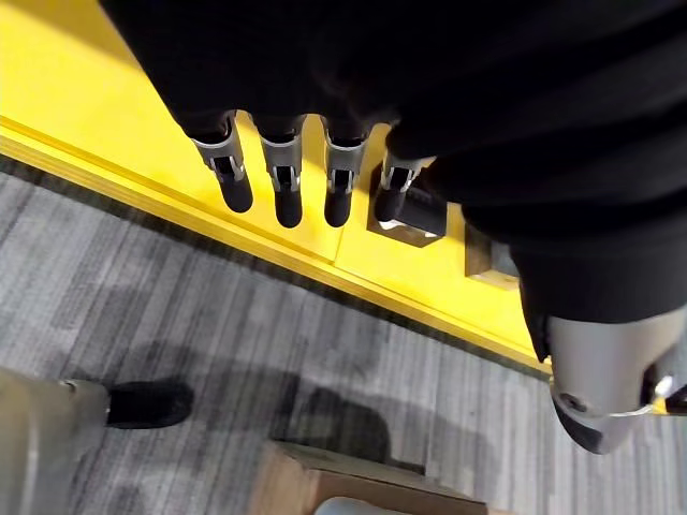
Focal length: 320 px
From this vantage point, how far off is the spot at (294,135)?
a) 84 mm b) 134 mm
Answer:
b
Can you measure the spot at (405,340) to the spot at (294,135)?
a) 664 mm b) 1214 mm
Answer:
a
Check if the spot at (177,469) is closer to camera than the spot at (588,300).
a) No b) Yes
Answer:
a
1000 mm: is the spot at (405,340) farther than that from the camera?
a) Yes b) No
Answer:
b
Measure how far the spot at (404,269) and the spot at (205,482) are from each other.
a) 281 mm b) 464 mm c) 170 mm d) 103 mm
Answer:
b
Could you estimate how far the spot at (404,269) is from the camera?
a) 488 mm b) 257 mm c) 135 mm
Answer:
a
in the picture how much farther away the spot at (205,482) is than the spot at (608,380)
a) 348 mm b) 179 mm c) 92 mm
Answer:
a
